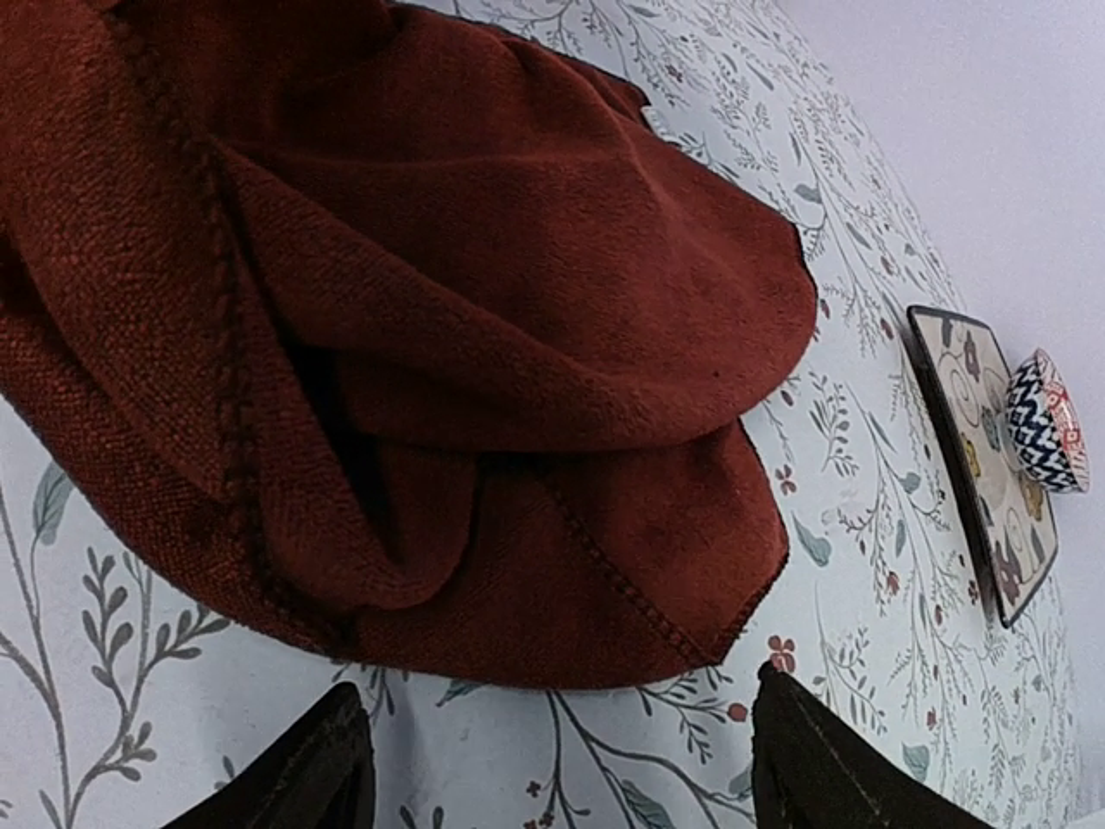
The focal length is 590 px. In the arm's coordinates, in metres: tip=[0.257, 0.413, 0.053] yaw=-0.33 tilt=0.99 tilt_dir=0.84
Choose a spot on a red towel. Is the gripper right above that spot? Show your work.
Red towel: pixel (389, 337)
Where the gripper would land: (469, 700)
Error right in the image ≈ -0.037 m
Error up in the image ≈ 0.060 m
Image right, in the arm's axes = (cos(yaw), sin(yaw)) = (cos(-0.33), sin(-0.33)) = (0.946, -0.324)
Image up, in the arm's axes = (-sin(yaw), cos(yaw)) = (0.324, 0.946)
Move = error right × image right + error up × image up = -0.037 × (0.946, -0.324) + 0.060 × (0.324, 0.946) = (-0.016, 0.069) m
New position = tip + move = (0.257, 0.413) + (-0.016, 0.069) = (0.241, 0.482) m
Length of the move = √((-0.016)² + 0.069²) = 0.071 m
Lined up (within 0.02 m)? 0.071 ≥ 0.02, so no
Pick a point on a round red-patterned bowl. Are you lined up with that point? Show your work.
Round red-patterned bowl: pixel (1045, 430)
Where the gripper would land: (469, 700)
Error right in the image ≈ 0.379 m
Error up in the image ≈ 0.119 m
Image right, in the arm's axes = (cos(yaw), sin(yaw)) = (cos(-0.33), sin(-0.33)) = (0.946, -0.324)
Image up, in the arm's axes = (-sin(yaw), cos(yaw)) = (0.324, 0.946)
Move = error right × image right + error up × image up = 0.379 × (0.946, -0.324) + 0.119 × (0.324, 0.946) = (0.397, -0.010) m
New position = tip + move = (0.257, 0.413) + (0.397, -0.010) = (0.654, 0.403) m
Length of the move = √(0.397² + (-0.010)²) = 0.397 m
Lined up (within 0.02 m)? 0.397 ≥ 0.02, so no
